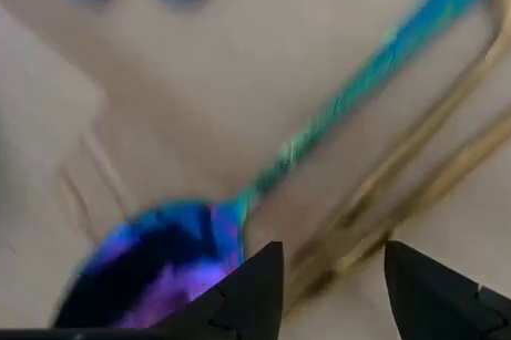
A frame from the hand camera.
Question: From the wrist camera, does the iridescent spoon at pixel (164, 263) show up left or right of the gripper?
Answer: Left

